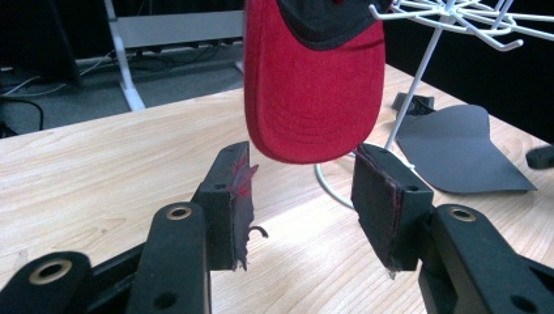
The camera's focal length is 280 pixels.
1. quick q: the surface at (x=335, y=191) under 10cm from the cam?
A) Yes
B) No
B
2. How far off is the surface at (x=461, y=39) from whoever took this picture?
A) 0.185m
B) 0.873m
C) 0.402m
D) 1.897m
B
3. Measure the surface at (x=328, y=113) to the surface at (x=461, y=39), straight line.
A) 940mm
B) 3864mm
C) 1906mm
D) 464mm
A
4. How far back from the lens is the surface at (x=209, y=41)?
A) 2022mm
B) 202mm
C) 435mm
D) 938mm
A
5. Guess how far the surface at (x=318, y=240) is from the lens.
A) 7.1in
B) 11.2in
B
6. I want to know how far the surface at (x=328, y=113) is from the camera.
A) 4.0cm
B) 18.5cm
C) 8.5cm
B
